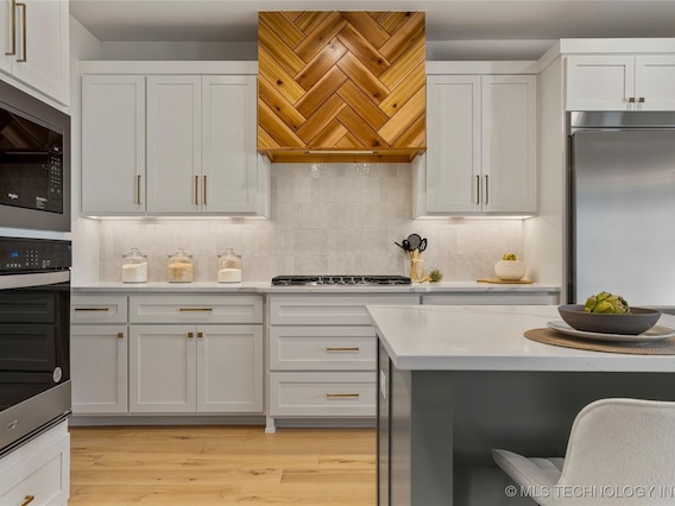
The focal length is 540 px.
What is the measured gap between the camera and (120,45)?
153 inches

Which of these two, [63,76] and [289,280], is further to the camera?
[289,280]

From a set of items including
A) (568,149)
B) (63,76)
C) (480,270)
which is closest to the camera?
(63,76)

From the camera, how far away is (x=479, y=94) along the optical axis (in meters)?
3.53

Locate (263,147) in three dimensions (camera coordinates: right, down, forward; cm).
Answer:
(-47, -66, 342)

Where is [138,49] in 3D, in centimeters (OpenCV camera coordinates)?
(-143, -146, 390)

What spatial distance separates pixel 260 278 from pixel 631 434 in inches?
124

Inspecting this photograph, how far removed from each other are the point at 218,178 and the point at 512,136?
1947 mm

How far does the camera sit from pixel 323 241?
3.92m

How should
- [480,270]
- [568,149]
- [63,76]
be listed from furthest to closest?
[480,270], [568,149], [63,76]

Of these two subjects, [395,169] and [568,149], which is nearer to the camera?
[568,149]

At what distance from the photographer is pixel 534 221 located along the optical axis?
3649mm

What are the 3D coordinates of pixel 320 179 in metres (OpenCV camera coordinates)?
(-0.12, -0.53, 3.92)

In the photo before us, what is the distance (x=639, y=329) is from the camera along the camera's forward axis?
127cm

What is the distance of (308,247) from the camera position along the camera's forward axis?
3.92 meters

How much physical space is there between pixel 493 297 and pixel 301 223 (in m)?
1.45

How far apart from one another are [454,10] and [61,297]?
9.18 ft

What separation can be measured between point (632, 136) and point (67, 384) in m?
3.12

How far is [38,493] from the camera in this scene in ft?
6.17

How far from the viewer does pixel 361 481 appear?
2544 millimetres

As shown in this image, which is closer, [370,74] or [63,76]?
[63,76]

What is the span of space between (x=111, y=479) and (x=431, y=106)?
282 cm

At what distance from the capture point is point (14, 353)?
170cm
